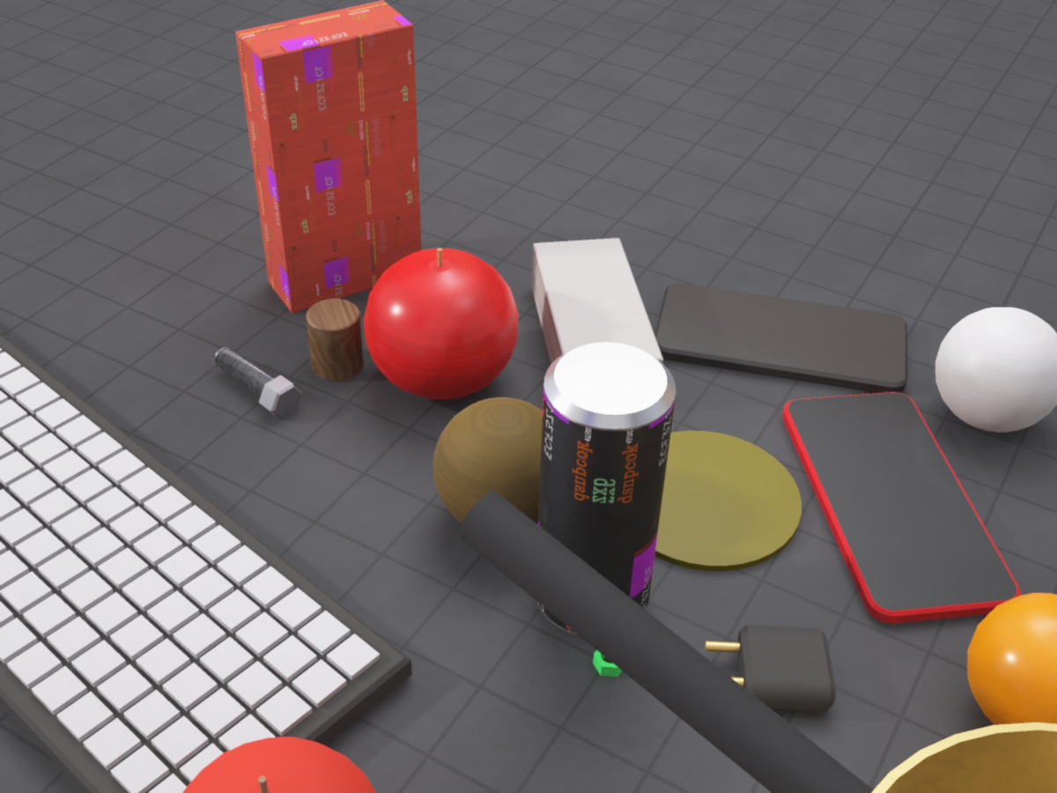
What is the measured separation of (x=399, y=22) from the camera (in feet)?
2.240

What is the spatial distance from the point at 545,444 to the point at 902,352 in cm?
29.9

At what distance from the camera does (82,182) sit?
860mm

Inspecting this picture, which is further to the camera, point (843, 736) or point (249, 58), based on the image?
point (249, 58)

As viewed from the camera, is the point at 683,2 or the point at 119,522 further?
the point at 683,2

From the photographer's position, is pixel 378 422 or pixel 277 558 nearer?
pixel 277 558

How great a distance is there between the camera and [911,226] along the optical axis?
0.843 m

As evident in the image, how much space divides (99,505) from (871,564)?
370mm

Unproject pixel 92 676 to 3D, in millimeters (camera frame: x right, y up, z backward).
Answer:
(-183, -117, -530)

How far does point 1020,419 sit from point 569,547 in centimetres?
27.1

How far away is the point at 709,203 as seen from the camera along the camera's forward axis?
0.859m

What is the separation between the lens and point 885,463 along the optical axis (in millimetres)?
654

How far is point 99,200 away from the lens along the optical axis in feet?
2.767

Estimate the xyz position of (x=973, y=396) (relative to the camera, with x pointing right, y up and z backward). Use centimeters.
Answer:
(23.1, 0.0, -65.4)

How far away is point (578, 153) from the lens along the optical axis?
90.6cm

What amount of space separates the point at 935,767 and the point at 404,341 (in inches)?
13.25

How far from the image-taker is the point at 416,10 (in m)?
1.086
